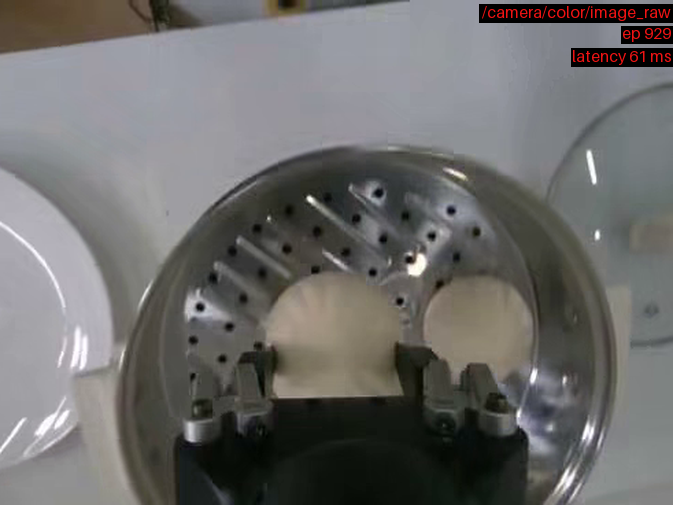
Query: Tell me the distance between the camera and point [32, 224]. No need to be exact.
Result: 409 mm
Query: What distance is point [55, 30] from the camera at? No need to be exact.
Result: 1073 mm
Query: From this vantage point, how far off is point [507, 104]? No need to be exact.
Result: 471 mm
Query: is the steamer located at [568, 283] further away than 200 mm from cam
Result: yep
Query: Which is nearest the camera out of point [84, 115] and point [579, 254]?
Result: point [579, 254]
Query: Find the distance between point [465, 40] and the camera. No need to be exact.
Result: 452 mm
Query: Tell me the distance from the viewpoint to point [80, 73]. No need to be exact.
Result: 405 mm
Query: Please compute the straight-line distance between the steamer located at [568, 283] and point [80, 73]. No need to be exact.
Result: 439 mm
